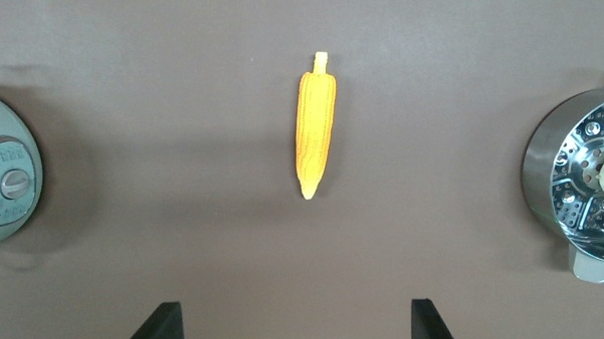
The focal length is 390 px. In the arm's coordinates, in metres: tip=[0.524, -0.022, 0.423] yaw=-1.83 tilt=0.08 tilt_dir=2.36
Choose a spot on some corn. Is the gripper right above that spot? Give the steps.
Corn: at (318, 86)
Where the gripper would land: (325, 154)
Offset right in the image ≈ -0.008 m
Offset up in the image ≈ 0.093 m
Image right, in the arm's axes = (cos(yaw), sin(yaw)) = (cos(-1.83), sin(-1.83)) = (-0.256, -0.967)
Image up, in the arm's axes = (-sin(yaw), cos(yaw)) = (0.967, -0.256)
Move = offset right * image right + offset up * image up = -0.008 * (-0.256, -0.967) + 0.093 * (0.967, -0.256) = (0.092, -0.016) m
Goal = tip + move = (0.524, -0.022) + (0.092, -0.016) = (0.616, -0.038) m
Distance to move = sqrt(0.092^2 + (-0.016)^2) = 0.093 m
Lined up (within 0.02 m)? 0.093 >= 0.02, so no
